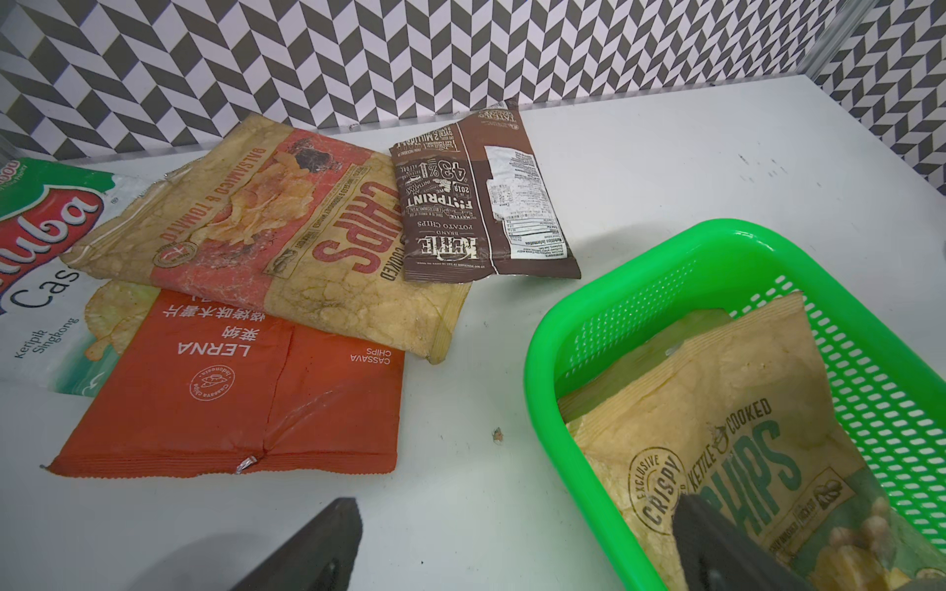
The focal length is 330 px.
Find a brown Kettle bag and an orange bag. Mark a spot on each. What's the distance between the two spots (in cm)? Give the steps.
Brown Kettle bag: at (476, 205), depth ~ 32.3 cm
Orange bag: at (230, 400), depth ~ 22.7 cm
Gap across the image ~ 22.5 cm
Depth gap = 32.3 - 22.7 = 9.6 cm
Distance = sqrt(gap across the image**2 + depth gap**2) = sqrt(22.5**2 + 9.6**2) = 24.5 cm
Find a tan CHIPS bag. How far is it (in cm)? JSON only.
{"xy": [718, 434], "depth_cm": 22.6}
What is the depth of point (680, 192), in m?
0.428
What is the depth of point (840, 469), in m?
0.215
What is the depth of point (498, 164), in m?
0.355
